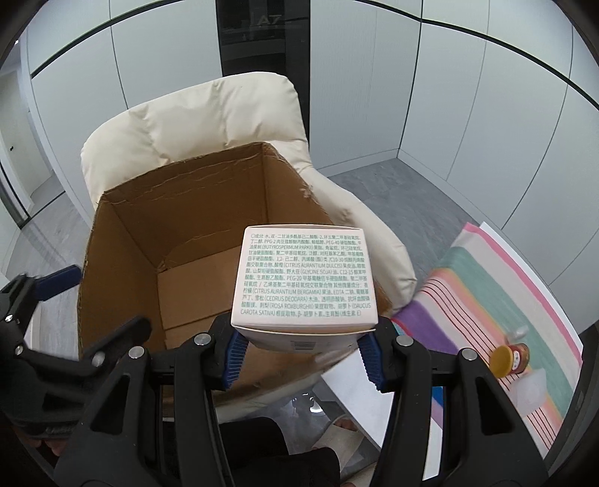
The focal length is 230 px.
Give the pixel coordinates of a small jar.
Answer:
(510, 360)

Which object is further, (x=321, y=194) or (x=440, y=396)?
(x=321, y=194)

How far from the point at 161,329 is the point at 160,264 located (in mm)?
138

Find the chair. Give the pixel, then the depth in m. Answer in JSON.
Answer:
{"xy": [210, 120], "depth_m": 0.423}

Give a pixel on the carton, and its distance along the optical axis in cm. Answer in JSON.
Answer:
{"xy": [303, 277], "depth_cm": 8.5}

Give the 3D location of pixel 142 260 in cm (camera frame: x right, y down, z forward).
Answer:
(-28.9, 4.4, 34.7)

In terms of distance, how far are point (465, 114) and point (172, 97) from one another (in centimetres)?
132.6

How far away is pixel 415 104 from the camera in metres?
1.152

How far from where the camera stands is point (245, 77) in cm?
41.3

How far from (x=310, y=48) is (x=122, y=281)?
101.3 centimetres

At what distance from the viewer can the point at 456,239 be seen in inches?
17.47

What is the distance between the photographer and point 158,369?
0.199 ft

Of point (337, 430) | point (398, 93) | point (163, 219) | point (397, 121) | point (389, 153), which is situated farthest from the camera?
point (389, 153)

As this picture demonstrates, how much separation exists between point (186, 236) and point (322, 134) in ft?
3.034

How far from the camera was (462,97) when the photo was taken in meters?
0.843

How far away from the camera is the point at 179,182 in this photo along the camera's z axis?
31.4 centimetres

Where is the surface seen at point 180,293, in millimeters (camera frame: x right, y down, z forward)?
(-226, 107, 384)

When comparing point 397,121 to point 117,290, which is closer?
point 117,290

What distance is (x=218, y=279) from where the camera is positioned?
409 mm

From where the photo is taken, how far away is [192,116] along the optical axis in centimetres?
40.0
